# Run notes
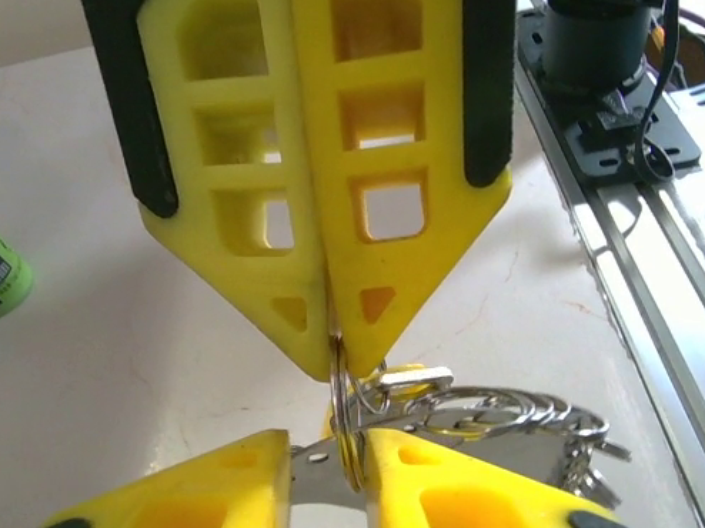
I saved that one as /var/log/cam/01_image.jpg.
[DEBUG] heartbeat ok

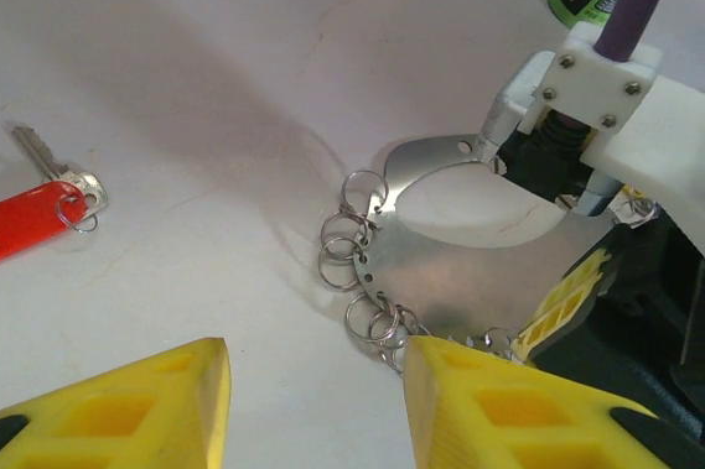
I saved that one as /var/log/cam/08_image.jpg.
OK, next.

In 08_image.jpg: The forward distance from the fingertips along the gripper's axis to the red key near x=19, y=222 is 9.3 cm.
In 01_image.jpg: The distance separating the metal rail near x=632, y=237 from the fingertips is 27.8 cm.
